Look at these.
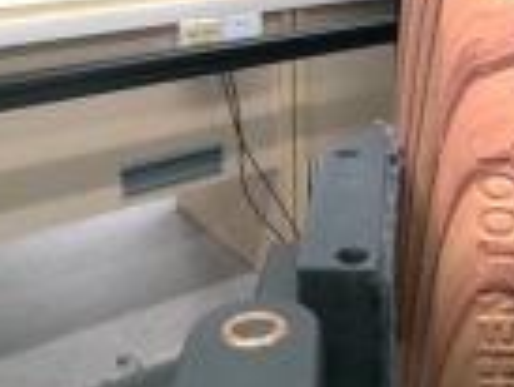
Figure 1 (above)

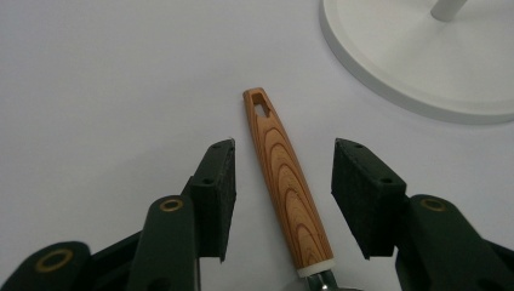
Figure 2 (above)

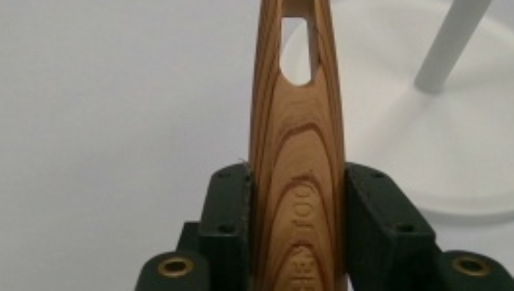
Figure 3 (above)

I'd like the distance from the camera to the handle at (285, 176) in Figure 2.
Roughly 0.15 m.
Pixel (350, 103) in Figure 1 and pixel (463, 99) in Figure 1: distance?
Roughly 1.70 m.
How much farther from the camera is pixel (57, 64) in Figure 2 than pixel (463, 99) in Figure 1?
0.10 m.
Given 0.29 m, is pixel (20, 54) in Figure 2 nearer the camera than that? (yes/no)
Yes.
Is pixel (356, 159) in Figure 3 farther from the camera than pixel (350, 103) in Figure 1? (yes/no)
No.
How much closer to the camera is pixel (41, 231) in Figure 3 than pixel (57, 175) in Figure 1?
1.31 m.
